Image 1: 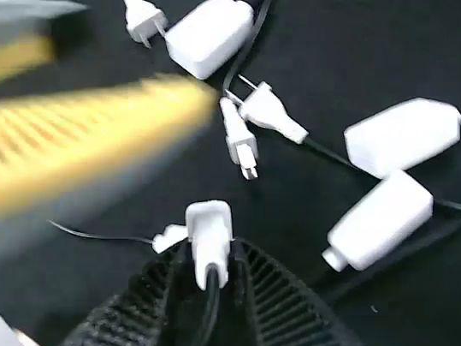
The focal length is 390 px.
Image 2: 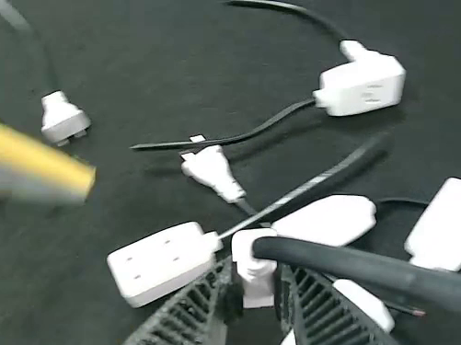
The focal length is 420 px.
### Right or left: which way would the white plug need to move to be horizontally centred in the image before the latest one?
left

